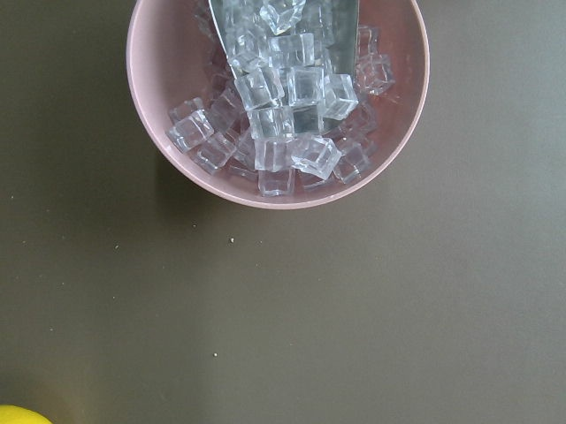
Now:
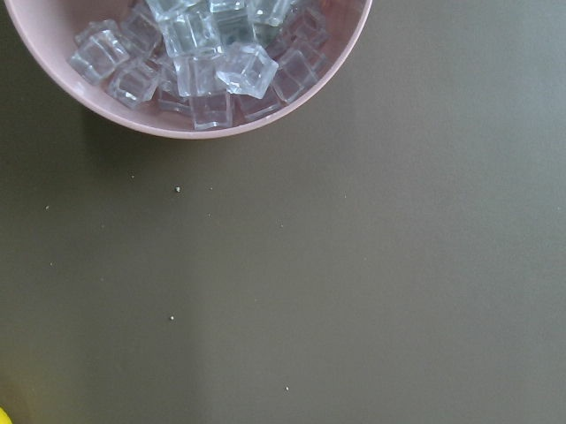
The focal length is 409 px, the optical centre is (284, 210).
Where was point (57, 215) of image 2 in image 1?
[123, 254]
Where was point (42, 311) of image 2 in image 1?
[100, 339]
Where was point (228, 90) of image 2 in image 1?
[294, 167]
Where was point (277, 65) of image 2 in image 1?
[340, 153]
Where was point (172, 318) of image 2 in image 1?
[215, 355]
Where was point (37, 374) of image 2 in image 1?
[88, 397]
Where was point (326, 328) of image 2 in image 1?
[351, 374]
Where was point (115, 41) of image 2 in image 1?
[204, 119]
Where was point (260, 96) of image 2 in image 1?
[325, 178]
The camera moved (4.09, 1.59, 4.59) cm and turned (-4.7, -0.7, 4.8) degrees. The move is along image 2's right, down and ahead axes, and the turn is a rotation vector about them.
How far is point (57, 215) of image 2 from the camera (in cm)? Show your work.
Match in image 1: (123, 254)
Lens distortion: small
With the camera's turn undone = (123, 254) rotated by (4.7, 0.7, -4.8) degrees = (133, 233)
Disparity in x = 133 - 57 = 76 px
Pixels from centre = 133 - 284 = -151 px
Depth = (focal length × move right - pixels from centre × move ahead) / disparity = (409 × 4.09 - (-151) × 4.59) / 76 = (1672.81 - (-693.09)) / 76 = 2365.9 / 76 = 31.1 cm
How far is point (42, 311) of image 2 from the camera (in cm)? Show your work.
Match in image 1: (100, 339)
Lens distortion: small
With the camera's turn undone = (100, 339) rotated by (4.7, 0.7, -4.8) degrees = (120, 317)
Disparity in x = 120 - 42 = 78 px
Pixels from centre = 120 - 284 = -164 px
Depth = (focal length × move right - pixels from centre × move ahead) / disparity = (409 × 4.09 - (-164) × 4.59) / 78 = (1672.81 - (-752.76)) / 78 = 2425.57 / 78 = 31.1 cm
